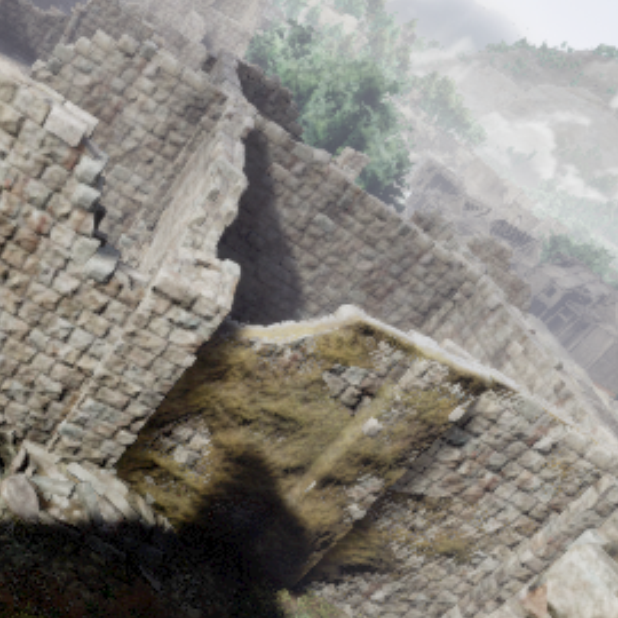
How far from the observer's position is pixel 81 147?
37.1 feet

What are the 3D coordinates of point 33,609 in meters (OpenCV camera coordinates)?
(-4.38, 4.79, 10.81)

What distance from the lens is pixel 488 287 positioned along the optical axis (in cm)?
2341

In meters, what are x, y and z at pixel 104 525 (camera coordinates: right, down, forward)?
(-3.93, 4.14, 13.32)

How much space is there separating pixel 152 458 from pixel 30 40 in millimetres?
30984

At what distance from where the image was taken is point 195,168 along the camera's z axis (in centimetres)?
1887

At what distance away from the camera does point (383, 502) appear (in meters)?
15.2

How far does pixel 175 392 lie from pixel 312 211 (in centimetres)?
1039

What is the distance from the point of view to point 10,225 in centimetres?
1172

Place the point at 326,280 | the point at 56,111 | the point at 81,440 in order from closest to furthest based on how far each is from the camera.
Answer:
1. the point at 56,111
2. the point at 81,440
3. the point at 326,280

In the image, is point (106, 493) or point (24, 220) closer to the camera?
point (24, 220)

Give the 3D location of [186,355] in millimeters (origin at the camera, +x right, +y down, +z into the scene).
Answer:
(-2215, 847, 12750)

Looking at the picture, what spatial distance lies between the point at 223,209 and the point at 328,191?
7478mm

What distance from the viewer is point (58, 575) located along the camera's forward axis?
1175 centimetres

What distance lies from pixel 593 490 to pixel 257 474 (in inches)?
263

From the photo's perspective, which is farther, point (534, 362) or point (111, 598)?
point (534, 362)

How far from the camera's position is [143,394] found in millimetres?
13081

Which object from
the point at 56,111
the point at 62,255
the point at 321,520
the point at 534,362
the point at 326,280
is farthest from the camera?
the point at 326,280

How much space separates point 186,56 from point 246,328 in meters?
41.1

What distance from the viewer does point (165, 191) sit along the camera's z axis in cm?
2129

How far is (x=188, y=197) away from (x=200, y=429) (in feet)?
19.6

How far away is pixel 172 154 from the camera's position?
69.4 feet

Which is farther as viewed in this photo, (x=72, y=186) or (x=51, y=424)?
(x=51, y=424)
